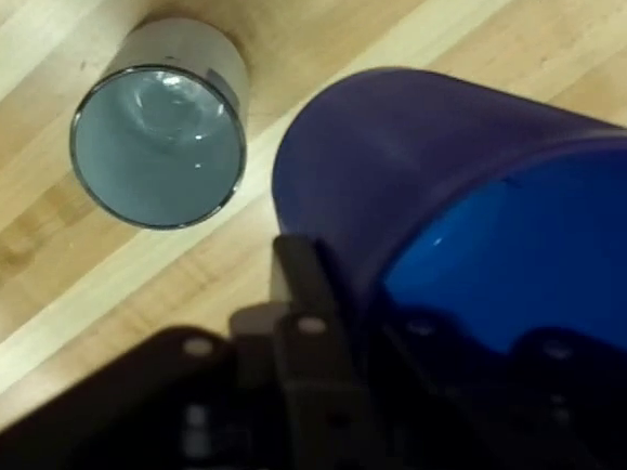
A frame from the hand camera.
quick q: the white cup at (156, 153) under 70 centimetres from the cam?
yes

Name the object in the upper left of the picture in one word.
Cup

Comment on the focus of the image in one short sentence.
The image is somewhat soft, with the gripper in the foreground noticeably blurred.

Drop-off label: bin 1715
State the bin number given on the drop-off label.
The drop-off label gives bin 1715.

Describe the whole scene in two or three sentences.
A wrist or gripper camera looks down on a light wooden surface with striped grain. A whitish cup with a dark rim stands near a larger blue and purple cup, and the dark fingers of the gripper reach in from the bottom, close to the larger cup.

